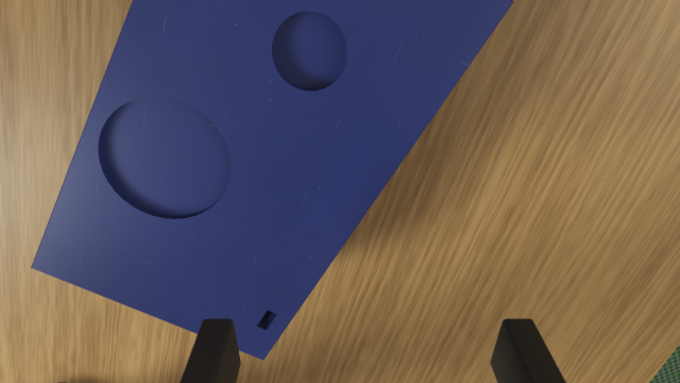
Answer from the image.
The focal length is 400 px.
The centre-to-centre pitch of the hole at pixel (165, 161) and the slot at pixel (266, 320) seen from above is 8.6 centimeters.
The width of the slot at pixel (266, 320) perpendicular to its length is 0.5 centimeters.
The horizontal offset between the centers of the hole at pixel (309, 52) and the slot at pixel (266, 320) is 12.1 centimeters.
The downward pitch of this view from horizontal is 66°.
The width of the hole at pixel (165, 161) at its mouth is 5.0 centimeters.
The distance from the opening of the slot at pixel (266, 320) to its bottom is 0.9 centimeters.
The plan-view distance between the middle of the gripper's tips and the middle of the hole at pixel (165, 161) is 8.8 centimeters.
